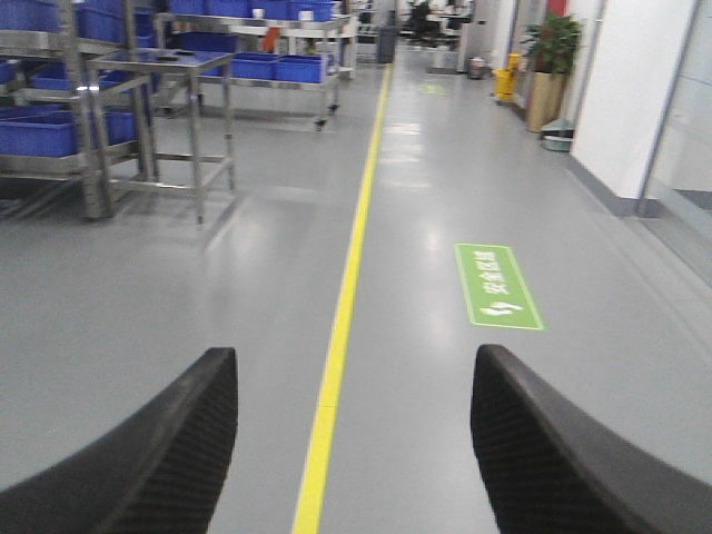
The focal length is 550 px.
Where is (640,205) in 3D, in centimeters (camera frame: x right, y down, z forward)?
(169.8, -26.4, 329.0)

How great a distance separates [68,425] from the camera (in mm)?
1538

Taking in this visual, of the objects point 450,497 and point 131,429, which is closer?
point 131,429

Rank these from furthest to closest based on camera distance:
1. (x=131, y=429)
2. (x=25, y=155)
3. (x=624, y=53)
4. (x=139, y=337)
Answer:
(x=624, y=53) → (x=25, y=155) → (x=139, y=337) → (x=131, y=429)

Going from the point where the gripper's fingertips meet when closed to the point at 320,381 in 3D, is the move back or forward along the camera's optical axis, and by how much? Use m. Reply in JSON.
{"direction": "forward", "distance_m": 1.560}

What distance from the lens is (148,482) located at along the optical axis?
7.1cm

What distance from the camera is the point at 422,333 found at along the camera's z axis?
1.949m

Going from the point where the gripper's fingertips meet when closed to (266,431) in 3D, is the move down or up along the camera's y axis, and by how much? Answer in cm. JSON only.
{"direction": "down", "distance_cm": 45.7}

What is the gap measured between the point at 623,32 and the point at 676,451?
277.2 cm

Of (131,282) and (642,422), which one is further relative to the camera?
(131,282)

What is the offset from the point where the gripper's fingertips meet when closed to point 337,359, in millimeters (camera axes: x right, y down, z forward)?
(-55, 329, 1661)

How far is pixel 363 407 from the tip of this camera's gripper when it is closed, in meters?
1.530

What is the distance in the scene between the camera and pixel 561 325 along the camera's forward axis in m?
2.093

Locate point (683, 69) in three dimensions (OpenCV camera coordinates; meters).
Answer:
(1.757, -0.963, 2.952)

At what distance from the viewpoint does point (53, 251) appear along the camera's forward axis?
2.522m

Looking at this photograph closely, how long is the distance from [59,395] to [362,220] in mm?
1775

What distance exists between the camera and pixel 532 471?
77 millimetres

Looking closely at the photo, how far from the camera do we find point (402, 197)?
3449mm

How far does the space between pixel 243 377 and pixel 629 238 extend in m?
2.309

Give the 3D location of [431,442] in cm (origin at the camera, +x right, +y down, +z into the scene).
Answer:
(20.5, 51.8, 148.0)

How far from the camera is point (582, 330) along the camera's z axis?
6.946 ft

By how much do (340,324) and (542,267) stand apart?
45.30 inches

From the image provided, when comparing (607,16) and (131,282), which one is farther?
(607,16)

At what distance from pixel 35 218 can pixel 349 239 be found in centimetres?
162.6

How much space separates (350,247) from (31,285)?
4.514 feet

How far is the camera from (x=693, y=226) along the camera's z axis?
2779mm

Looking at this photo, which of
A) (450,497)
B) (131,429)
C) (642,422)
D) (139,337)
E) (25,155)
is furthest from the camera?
(25,155)
